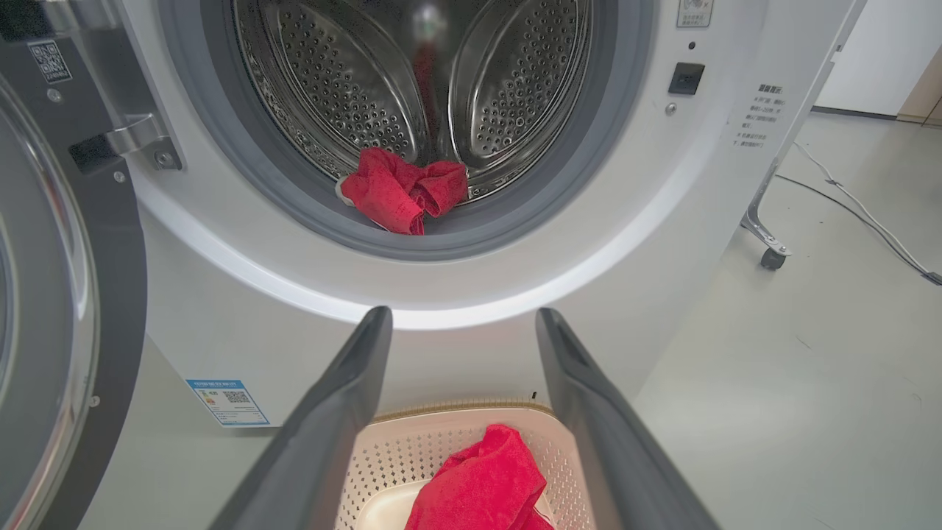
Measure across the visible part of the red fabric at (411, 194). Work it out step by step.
Actual size ≈ 10.4 cm
Edge pixels: (343, 182), (457, 203)
Size in pixels = sqrt((457 - 343)^2 + (203 - 182)^2) = 116 px
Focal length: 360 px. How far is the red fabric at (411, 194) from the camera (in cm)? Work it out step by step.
Depth = focal length * actual size / size in pixels = 360 * 10.4 / 116 = 32.3 cm
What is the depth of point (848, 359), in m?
0.638
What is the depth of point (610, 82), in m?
0.251
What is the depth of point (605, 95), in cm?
25.6
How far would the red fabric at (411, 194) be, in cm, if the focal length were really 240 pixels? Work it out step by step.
Depth = focal length * actual size / size in pixels = 240 * 10.4 / 116 = 21.5 cm
